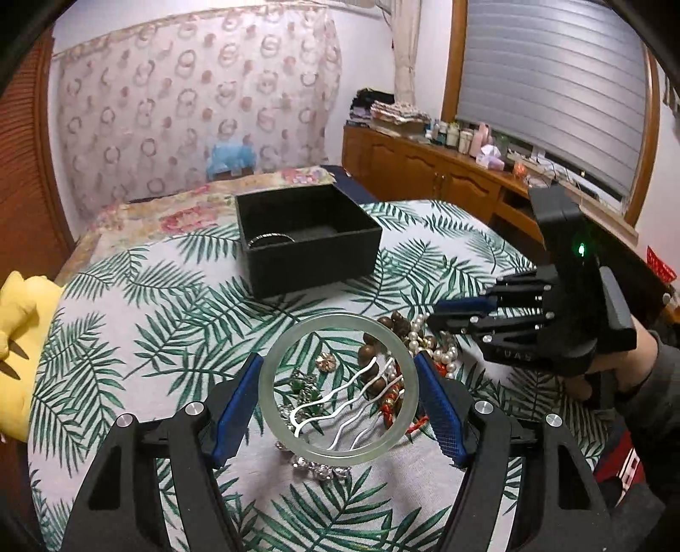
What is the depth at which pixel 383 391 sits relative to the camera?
6.67 inches

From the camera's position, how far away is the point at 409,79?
5.032 feet

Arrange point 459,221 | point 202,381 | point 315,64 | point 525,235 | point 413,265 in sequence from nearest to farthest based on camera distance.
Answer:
point 202,381
point 413,265
point 459,221
point 525,235
point 315,64

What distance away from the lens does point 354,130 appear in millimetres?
1896

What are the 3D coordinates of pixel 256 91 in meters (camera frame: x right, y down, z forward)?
(-0.627, -1.493, 1.477)

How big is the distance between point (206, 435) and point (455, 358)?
0.182 meters

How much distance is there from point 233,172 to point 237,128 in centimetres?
37.7

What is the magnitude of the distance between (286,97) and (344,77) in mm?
547

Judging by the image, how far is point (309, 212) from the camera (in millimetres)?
328

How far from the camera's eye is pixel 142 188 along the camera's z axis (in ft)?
4.809

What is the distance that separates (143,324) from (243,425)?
19.0cm

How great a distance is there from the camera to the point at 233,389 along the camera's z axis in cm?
8.5

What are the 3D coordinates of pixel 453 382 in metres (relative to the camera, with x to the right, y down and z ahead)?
(0.043, 0.035, 0.089)

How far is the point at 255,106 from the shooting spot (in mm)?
1558

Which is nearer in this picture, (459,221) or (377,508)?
(377,508)

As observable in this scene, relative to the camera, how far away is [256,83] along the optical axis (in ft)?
4.704

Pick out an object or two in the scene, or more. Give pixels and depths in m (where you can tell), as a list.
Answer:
- black box [313,255]: 0.227 m
- pale green jade bangle [338,384]
- thin silver bangle [269,239]
